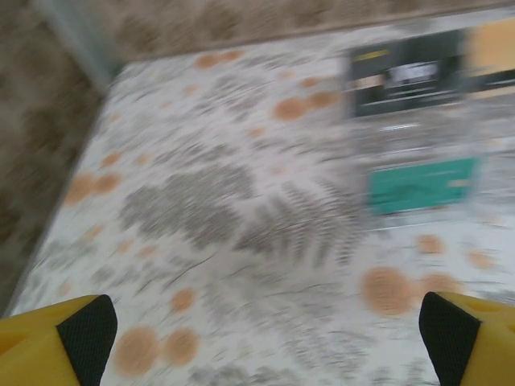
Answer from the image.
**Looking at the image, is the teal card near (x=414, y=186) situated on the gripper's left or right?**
right

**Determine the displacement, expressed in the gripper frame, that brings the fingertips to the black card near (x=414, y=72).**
right by 122 millimeters / up by 50 millimeters / forward by 200 millimeters

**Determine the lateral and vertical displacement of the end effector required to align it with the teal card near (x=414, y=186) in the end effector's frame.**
right by 127 millimeters / down by 38 millimeters

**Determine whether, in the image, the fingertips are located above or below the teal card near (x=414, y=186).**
below

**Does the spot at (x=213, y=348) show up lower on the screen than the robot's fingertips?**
yes

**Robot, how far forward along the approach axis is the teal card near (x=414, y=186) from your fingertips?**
about 171 millimeters

